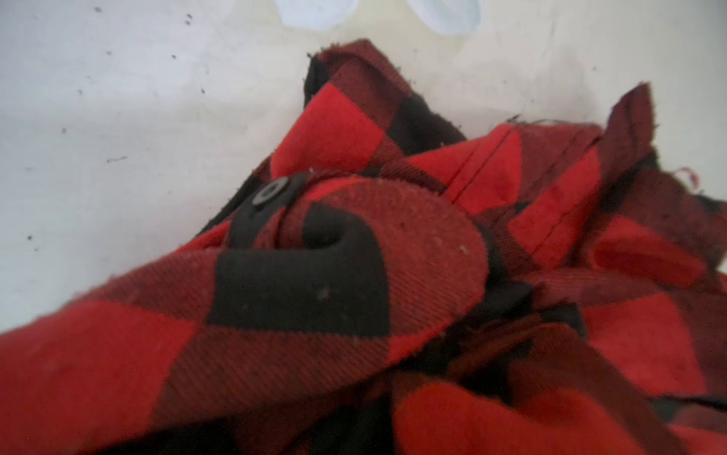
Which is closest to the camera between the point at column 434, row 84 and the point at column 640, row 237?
The point at column 640, row 237
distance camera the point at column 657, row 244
8.2 centimeters
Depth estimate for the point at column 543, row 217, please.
8.8 centimeters
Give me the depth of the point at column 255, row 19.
9.9 centimeters
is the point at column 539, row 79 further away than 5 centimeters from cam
Yep
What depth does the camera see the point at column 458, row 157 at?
8.4 centimeters
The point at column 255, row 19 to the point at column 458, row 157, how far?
9.2 centimeters
